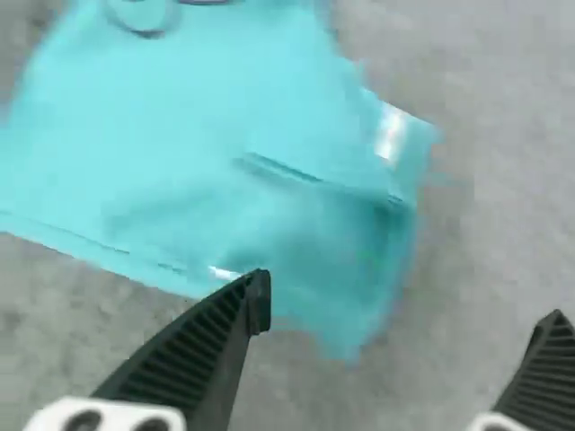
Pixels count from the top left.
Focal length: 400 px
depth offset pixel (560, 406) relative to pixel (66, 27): -7.9 centimetres
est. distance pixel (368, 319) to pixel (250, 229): 7.0 centimetres
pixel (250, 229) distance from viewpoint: 17.6 centimetres
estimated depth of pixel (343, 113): 18.8 centimetres
